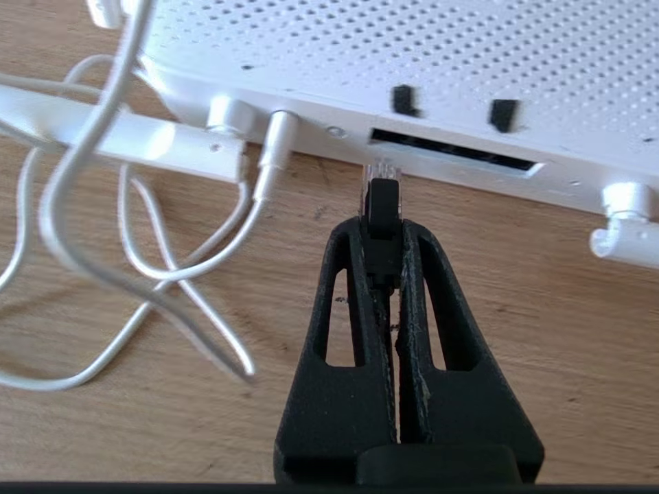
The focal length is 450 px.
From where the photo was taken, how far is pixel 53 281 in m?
0.14

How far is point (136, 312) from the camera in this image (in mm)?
140

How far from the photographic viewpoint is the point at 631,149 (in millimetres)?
130

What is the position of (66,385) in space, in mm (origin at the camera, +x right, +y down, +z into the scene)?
(-79, 41, 133)

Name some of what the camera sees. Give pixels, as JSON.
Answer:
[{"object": "ethernet cable", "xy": [380, 199]}]

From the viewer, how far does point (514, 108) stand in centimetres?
12.9

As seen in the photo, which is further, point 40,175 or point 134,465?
point 40,175

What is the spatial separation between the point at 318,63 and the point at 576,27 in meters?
0.08

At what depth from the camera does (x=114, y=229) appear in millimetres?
149

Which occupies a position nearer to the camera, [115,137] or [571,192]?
[115,137]

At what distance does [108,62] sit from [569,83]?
15.9 cm

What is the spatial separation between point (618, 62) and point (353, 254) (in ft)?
0.35

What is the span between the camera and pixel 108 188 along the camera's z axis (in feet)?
0.50

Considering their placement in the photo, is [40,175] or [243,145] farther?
[40,175]

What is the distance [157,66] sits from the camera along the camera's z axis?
0.421 feet

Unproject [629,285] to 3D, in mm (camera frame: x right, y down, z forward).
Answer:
(107, 14, 155)

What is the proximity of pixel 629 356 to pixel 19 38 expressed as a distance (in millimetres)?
247

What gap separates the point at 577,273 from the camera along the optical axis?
0.509 ft
